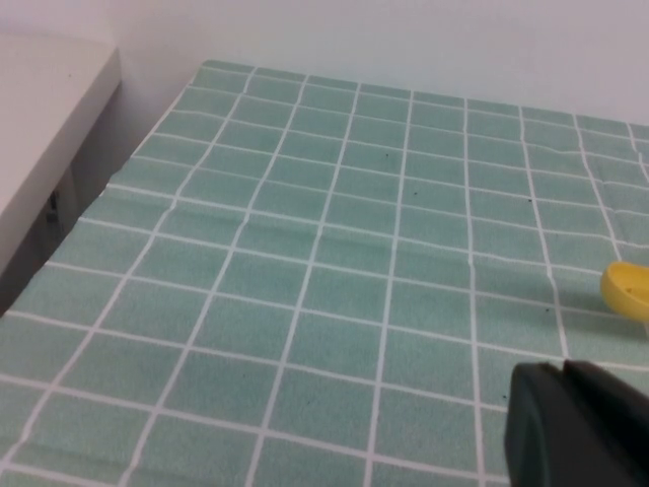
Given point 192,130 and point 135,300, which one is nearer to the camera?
point 135,300

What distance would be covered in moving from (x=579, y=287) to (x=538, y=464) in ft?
1.110

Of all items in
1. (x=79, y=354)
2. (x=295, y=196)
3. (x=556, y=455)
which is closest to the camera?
(x=556, y=455)

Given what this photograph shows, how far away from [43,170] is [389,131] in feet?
0.940

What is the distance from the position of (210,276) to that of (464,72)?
34.4 centimetres

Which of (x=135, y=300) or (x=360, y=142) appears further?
(x=360, y=142)

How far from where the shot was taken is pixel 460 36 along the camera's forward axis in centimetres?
56.1

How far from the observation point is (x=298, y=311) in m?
0.356

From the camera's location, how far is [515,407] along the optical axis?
0.356 ft

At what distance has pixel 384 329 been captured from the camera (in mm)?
351

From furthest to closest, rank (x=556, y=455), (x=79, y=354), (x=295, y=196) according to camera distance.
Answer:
(x=295, y=196) → (x=79, y=354) → (x=556, y=455)

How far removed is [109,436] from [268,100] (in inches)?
14.86

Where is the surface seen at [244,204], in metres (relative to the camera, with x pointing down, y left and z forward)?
(-0.034, 0.054, 0.438)

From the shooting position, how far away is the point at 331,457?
0.281 metres

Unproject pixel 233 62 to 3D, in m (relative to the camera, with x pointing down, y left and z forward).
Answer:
(-0.187, 0.085, 0.605)

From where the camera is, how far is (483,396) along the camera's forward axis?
0.318 metres

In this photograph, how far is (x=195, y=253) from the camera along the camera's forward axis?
1.276ft

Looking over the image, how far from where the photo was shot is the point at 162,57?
1.993ft

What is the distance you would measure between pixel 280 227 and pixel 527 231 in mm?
178

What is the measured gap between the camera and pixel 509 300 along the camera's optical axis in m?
0.380

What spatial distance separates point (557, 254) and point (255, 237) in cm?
20.7

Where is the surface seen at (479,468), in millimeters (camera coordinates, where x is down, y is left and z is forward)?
(99, -73, 283)

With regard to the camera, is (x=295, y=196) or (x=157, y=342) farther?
(x=295, y=196)
